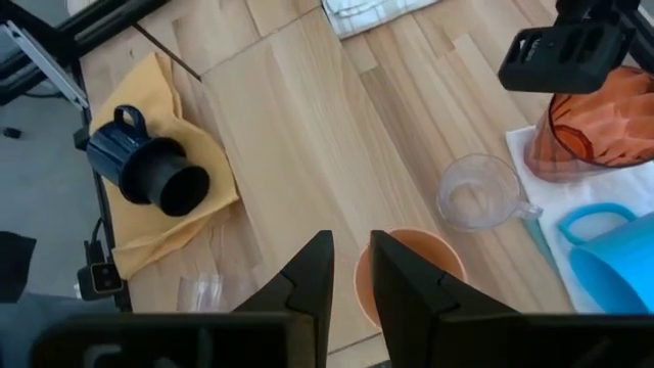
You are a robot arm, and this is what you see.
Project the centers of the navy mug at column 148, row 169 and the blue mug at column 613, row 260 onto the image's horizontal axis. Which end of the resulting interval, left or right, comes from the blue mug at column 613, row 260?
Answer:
right
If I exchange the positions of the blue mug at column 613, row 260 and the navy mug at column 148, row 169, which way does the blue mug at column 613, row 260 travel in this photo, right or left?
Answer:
left
